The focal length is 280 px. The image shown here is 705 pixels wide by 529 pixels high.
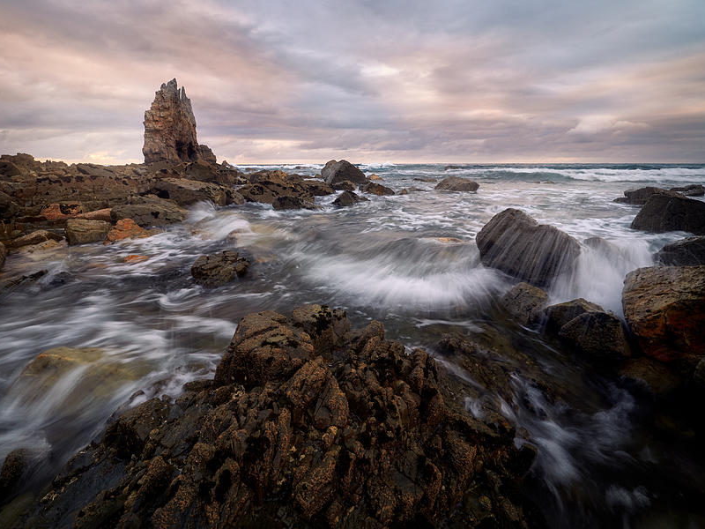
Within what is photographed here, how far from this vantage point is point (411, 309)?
555 cm

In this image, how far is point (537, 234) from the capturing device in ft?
22.7

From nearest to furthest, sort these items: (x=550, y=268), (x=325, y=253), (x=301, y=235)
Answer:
(x=550, y=268), (x=325, y=253), (x=301, y=235)

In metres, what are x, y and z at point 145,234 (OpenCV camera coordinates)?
(-7.71, -1.13, 10.08)

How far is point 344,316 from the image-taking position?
367 cm

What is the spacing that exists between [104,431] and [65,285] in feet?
18.2

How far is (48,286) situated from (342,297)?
21.1 ft

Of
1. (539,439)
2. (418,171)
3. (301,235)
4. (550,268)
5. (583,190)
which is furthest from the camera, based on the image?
(418,171)

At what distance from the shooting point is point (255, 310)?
5352 mm

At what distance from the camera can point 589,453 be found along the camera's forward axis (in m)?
2.98

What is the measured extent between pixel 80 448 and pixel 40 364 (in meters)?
1.44

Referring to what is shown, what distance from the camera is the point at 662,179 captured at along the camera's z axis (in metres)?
39.4

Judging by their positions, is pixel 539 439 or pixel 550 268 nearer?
pixel 539 439

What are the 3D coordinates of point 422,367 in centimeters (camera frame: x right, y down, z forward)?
(66, 99, 278)

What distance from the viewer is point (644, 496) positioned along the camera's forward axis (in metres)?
2.62

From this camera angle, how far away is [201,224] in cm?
1209

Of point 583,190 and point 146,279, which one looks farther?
point 583,190

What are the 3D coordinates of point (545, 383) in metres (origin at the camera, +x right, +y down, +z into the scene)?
(2.41, 1.49, 3.70)

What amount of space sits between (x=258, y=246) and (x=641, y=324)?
8.92m

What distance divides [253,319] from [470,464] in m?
2.38

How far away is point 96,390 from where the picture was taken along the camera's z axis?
2976 mm

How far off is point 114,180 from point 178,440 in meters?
23.2

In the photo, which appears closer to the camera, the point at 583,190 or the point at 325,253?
the point at 325,253
